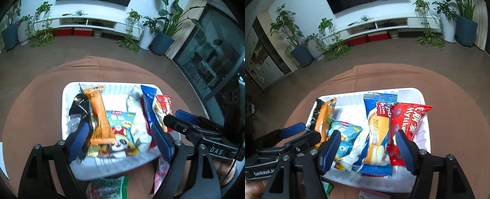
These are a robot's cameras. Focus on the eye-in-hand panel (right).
| the blue cake pack at (377, 133) vs the spot at pixel (437, 56) nearer camera | The blue cake pack at (377, 133). |
| the spot at pixel (327, 151) distance to camera | 7 centimeters. |
| measured distance the blue cake pack at (377, 133) to the spot at pixel (288, 53) | 321 centimeters. |
| the spot at pixel (288, 53)/the spot at pixel (456, 86) closer to camera | The spot at pixel (456, 86). |
| the spot at pixel (345, 18) range from camera | 155 centimeters. |
| camera-to-spot at pixel (383, 162) distance | 13 centimeters. |
| the spot at pixel (378, 181) camera depth | 13 centimeters. |
